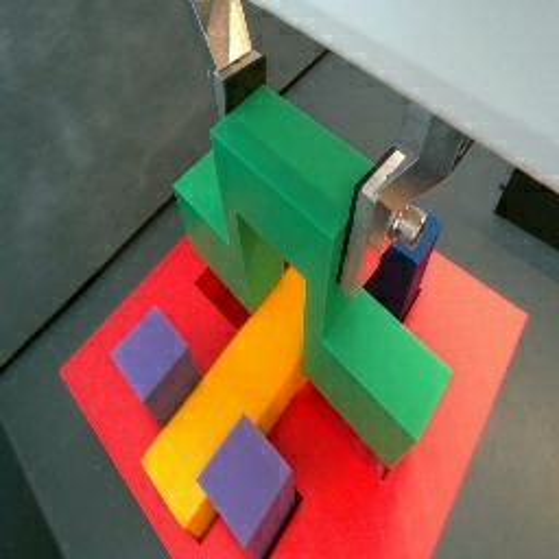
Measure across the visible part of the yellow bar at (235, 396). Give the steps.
Real span ≈ 4.7 cm
Edge pixels: (204, 376), (275, 423)
Apparent span = √((275 - 204)² + (423 - 376)²) = 85 px
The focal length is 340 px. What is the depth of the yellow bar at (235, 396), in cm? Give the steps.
Distance = focal length × real span / apparent span = 340 × 4.7 / 85 = 18.8 cm
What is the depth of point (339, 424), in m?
0.220
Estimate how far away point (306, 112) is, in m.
0.432
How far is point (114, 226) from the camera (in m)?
0.346
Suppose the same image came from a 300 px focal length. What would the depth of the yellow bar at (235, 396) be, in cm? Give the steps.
Distance = focal length × real span / apparent span = 300 × 4.7 / 85 = 16.6 cm
